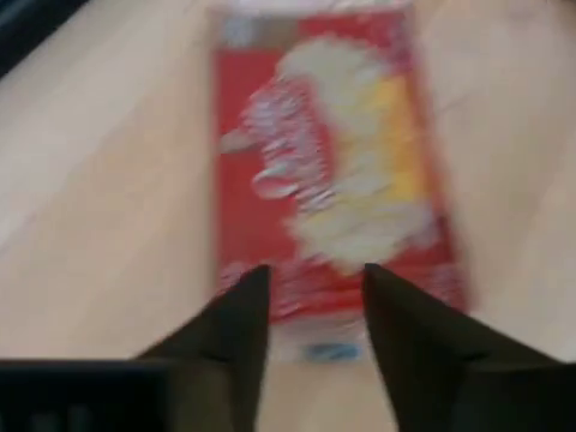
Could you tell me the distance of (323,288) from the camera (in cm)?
15.6

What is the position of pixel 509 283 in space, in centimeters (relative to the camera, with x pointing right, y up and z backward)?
(9.7, -3.0, -17.1)

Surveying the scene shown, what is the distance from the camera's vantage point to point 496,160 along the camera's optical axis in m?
0.19

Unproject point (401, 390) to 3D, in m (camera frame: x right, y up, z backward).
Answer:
(0.023, -0.036, -0.080)

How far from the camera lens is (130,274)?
0.16m

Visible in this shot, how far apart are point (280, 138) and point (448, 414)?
137 mm

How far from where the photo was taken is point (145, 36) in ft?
0.67

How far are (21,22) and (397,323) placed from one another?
220 mm

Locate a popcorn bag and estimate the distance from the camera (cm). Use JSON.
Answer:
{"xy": [333, 169], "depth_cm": 17.4}

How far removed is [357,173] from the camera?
0.17m

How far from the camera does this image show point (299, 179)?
17.1 centimetres

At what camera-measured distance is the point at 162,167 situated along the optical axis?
0.18 m

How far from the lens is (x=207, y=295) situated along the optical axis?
163 mm

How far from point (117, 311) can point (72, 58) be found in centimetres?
13.3

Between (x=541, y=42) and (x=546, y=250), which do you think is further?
(x=541, y=42)

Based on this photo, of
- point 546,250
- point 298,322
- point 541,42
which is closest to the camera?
point 298,322

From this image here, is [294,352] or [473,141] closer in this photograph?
[294,352]
